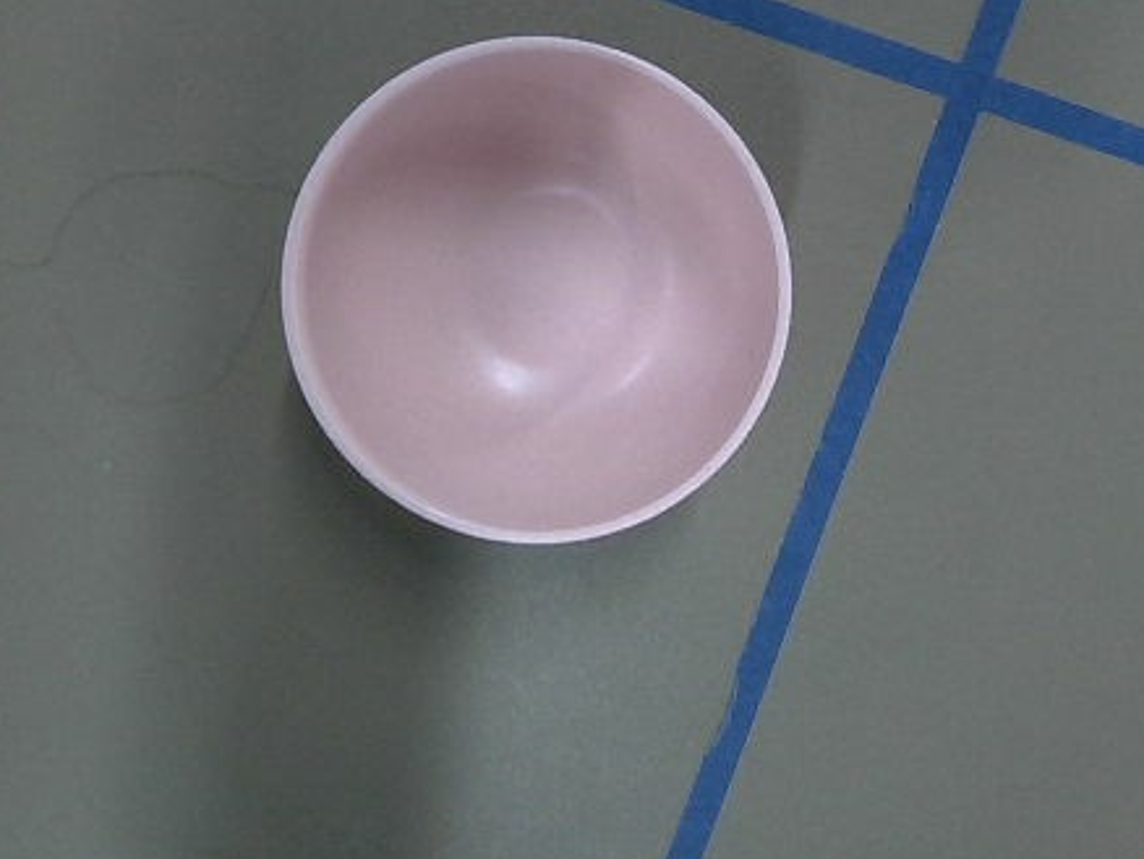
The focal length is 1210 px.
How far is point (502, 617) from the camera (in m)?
0.35
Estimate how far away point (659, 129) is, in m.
0.30
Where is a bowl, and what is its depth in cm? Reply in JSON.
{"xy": [539, 280], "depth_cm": 33.6}
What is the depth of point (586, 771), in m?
0.35
